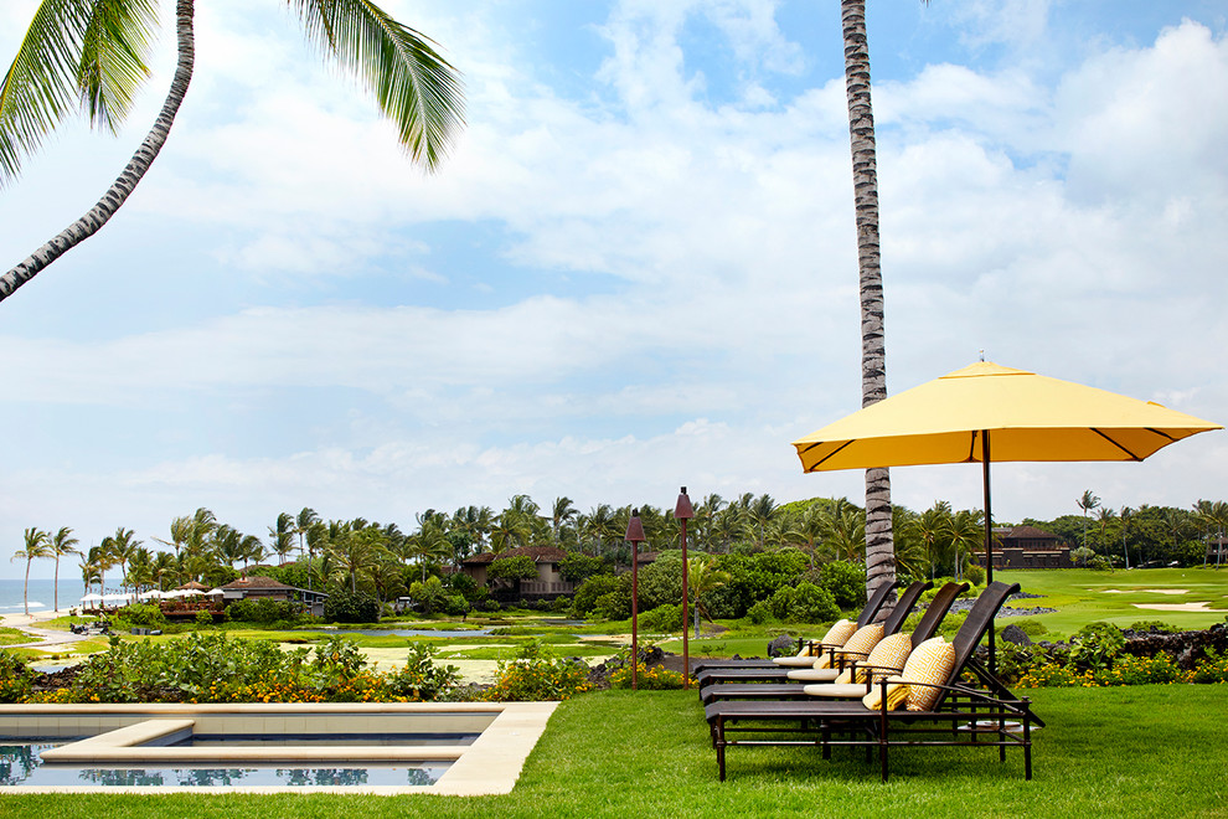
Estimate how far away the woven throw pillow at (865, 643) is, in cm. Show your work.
Endpoints: (876, 623), (846, 658)
Real size ~ 36.1 cm
Apparent size = sqrt((876 - 846)**2 + (658 - 623)**2) = 46 px
Focal length ~ 900 px
Distance from the camera = focal length * real size / apparent size = 900 * 36.1 / 46 = 706.3 cm
